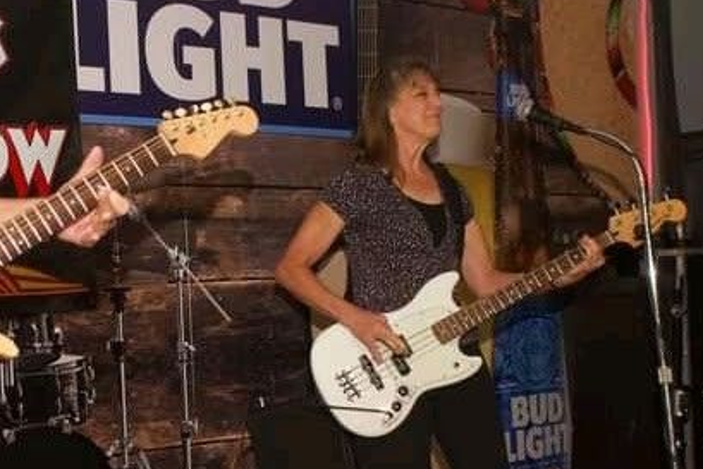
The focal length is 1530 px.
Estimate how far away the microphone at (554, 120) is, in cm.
456.2
